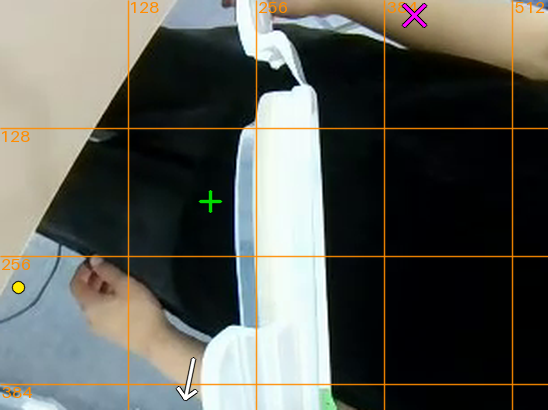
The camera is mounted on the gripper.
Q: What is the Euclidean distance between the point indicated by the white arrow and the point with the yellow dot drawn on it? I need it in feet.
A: 2.3
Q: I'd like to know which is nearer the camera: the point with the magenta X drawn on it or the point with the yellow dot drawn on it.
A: point with the magenta X drawn on it
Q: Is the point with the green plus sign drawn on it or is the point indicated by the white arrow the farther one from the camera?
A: point indicated by the white arrow
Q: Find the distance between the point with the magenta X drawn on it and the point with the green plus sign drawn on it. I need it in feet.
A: 0.8
